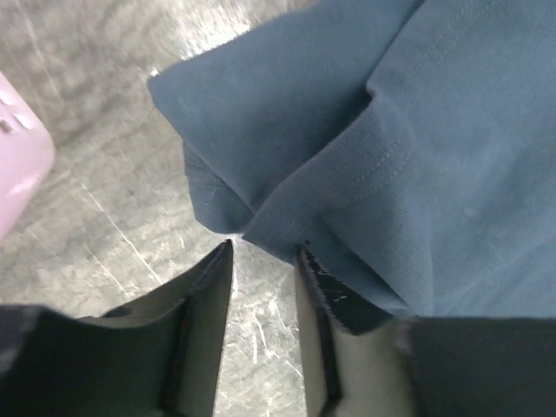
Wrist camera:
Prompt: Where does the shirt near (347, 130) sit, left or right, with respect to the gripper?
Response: Right.

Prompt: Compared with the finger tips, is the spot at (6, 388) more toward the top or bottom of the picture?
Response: Bottom.

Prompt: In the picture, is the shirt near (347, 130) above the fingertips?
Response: Yes.

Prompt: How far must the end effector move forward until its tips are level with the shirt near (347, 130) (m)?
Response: 0.017 metres.

